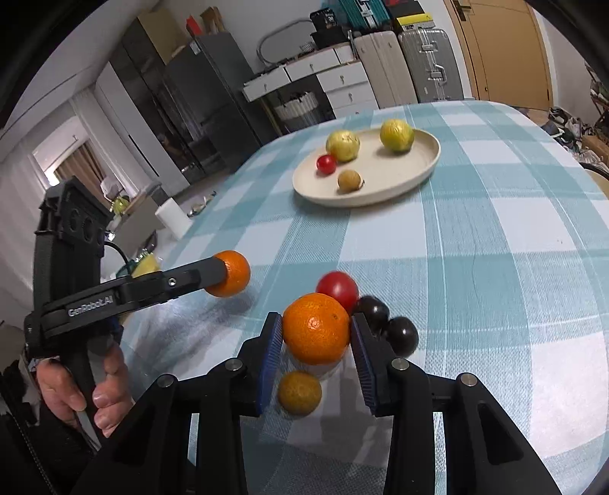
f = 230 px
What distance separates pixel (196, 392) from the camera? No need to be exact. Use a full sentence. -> Pixel (196, 392) is at a depth of 6 centimeters.
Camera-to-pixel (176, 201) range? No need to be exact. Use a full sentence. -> From the lens, pixel (176, 201) is about 278 centimeters away.
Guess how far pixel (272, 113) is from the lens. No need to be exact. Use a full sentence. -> The depth at pixel (272, 113) is 175 centimeters.
